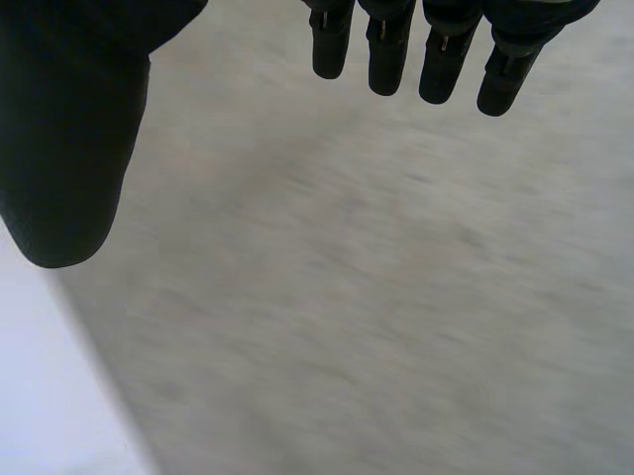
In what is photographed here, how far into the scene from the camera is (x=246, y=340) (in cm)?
57.9

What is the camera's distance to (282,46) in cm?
71.9

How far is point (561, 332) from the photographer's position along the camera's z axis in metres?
0.546

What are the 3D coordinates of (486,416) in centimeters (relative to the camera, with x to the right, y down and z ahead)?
(23.5, 24.7, 52.5)

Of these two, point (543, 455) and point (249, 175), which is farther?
point (249, 175)

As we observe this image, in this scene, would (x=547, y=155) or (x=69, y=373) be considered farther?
(x=547, y=155)

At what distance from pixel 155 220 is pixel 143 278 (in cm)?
9.8

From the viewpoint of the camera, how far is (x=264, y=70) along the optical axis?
27.84 inches

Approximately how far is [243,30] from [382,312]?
1.897 feet

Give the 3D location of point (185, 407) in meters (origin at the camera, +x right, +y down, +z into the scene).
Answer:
(-0.185, 0.250, 0.561)

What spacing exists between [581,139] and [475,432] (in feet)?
1.585

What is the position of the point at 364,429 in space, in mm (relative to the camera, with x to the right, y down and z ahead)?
(69, 269, 533)

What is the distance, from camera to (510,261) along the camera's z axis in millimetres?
579

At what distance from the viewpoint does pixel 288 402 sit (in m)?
0.551

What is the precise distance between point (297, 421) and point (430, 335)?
0.731ft

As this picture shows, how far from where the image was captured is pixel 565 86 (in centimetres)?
65.1

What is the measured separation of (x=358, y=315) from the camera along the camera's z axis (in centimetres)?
57.6

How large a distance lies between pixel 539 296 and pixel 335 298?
0.296m

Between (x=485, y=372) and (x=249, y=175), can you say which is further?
(x=249, y=175)

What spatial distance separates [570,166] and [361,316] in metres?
0.407

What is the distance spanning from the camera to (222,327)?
58.8cm
